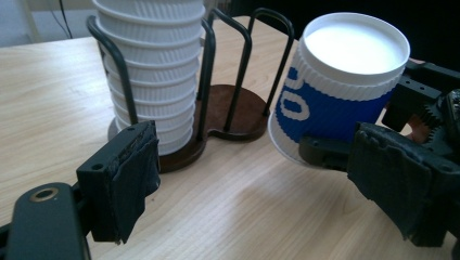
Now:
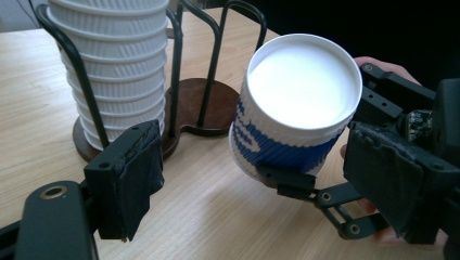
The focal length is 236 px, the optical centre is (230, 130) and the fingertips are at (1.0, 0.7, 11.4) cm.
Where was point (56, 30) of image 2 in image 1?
[105, 39]
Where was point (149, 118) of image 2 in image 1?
[180, 122]
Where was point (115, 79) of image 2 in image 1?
[153, 84]
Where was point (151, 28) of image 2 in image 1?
[189, 36]
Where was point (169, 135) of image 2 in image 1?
[197, 139]
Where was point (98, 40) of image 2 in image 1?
[141, 47]
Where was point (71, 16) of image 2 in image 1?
[119, 26]
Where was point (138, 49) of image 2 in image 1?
[176, 55]
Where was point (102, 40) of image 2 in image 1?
[145, 47]
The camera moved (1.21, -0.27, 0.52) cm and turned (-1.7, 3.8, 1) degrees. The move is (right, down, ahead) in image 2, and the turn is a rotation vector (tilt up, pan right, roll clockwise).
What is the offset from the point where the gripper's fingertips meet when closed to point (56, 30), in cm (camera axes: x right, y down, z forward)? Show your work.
In image 1: (105, 39)
Lens distortion: small
With the camera's turn undone = (105, 39) rotated by (1.7, -3.8, -1) degrees = (81, 30)
Disparity in x = 81 - 56 = 25 px
Pixels from centre = 81 - 230 = -149 px
Depth = (focal length × move right - pixels from centre × move ahead) / disparity = (236 × 1.21 - (-149) × 0.52) / 25 = (285.56 - (-77.48)) / 25 = 363.04 / 25 = 14.5 cm
Right of the camera = (x - centre x) × depth / focal length = (56 - 230) × 14.5 / 236 = -10.7 cm
Down from the camera = (y - centre y) × depth / focal length = (30 - 130) × 14.5 / 236 = -6.1 cm
Offset = (right, down, depth) - fingertips = (-10.7, -6.1, 14.5) - (1.0, 0.7, 11.4) = (-11.7, -6.8, 3.1) cm
Is that point where the fingertips would close? no
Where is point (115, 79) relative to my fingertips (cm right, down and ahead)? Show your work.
In image 1: (153, 84)
Lens distortion: small
With the camera's turn undone = (153, 84) rotated by (1.7, -3.8, -1) degrees = (134, 77)
Disparity in x = 134 - 115 = 19 px
Pixels from centre = 134 - 230 = -96 px
Depth = (focal length × move right - pixels from centre × move ahead) / disparity = (236 × 1.21 - (-96) × 0.52) / 19 = (285.56 - (-49.92)) / 19 = 335.48 / 19 = 17.7 cm
Right of the camera = (x - centre x) × depth / focal length = (115 - 230) × 17.7 / 236 = -8.6 cm
Down from the camera = (y - centre y) × depth / focal length = (79 - 130) × 17.7 / 236 = -3.8 cm
Offset = (right, down, depth) - fingertips = (-8.6, -3.8, 17.7) - (1.0, 0.7, 11.4) = (-9.6, -4.5, 6.3) cm
Is that point where the fingertips would close? no
